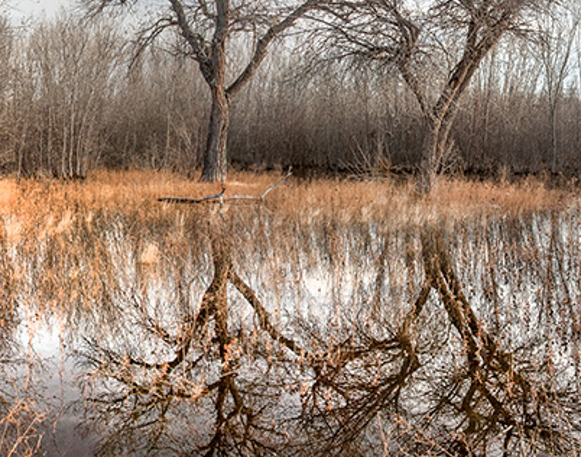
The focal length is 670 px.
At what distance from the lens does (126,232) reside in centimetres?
1220

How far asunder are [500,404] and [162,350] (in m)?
2.91

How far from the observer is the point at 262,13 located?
787 inches

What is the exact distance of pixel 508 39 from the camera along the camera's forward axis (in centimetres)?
1846

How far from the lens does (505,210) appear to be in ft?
52.8

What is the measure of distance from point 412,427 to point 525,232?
8950 millimetres

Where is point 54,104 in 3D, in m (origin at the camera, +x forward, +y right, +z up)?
(24.51, -8.94, 4.66)

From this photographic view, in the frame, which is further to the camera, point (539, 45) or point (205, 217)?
point (539, 45)

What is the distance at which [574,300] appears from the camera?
8325 mm

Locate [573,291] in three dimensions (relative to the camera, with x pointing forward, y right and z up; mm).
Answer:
(8700, 3470, -752)

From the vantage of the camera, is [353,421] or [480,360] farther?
[480,360]

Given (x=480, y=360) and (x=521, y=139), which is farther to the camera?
(x=521, y=139)

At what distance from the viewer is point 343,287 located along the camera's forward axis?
28.4 ft

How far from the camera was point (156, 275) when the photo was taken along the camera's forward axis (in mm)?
8905

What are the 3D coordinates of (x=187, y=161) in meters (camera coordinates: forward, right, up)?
(25.10, -3.92, 2.55)

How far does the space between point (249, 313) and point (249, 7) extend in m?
14.8

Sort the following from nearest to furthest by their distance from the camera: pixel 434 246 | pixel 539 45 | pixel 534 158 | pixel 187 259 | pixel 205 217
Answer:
pixel 187 259
pixel 434 246
pixel 205 217
pixel 539 45
pixel 534 158

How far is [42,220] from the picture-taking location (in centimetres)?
1300

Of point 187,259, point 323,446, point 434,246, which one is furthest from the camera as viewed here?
point 434,246

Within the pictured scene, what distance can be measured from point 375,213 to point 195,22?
1007cm

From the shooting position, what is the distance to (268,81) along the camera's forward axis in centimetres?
3593

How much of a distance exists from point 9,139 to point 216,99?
8.34 metres

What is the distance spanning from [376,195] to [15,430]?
42.6 ft
